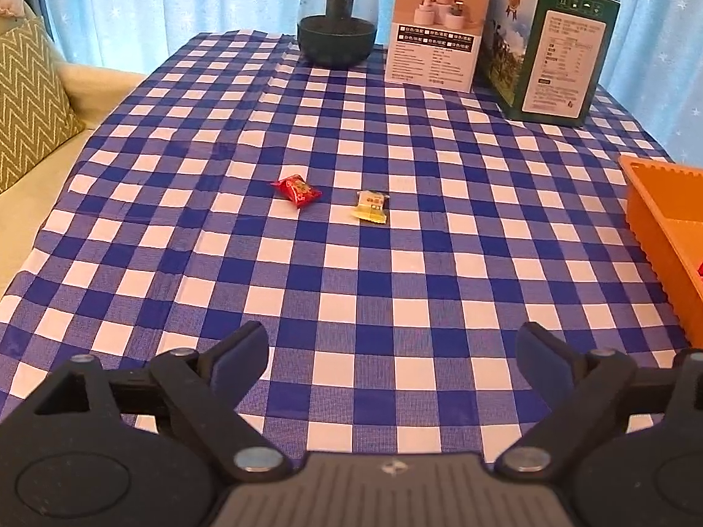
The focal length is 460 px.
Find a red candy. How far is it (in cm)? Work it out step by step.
Pixel: (297, 190)
Edge pixels: (282, 178), (312, 203)
Apparent span = √((312 - 282)² + (203 - 178)²) = 39 px
Physical span ≈ 3.8 cm
Distance = focal length · physical span / apparent span = 460 · 3.8 / 39 = 44.8 cm
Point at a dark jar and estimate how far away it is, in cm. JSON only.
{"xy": [337, 11], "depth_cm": 66.4}
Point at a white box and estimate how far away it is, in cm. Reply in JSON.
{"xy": [437, 21], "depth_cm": 61.5}
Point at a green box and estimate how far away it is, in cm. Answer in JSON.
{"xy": [552, 42], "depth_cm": 55.5}
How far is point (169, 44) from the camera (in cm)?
104.8
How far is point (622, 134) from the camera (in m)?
0.654
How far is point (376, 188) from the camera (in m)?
0.466
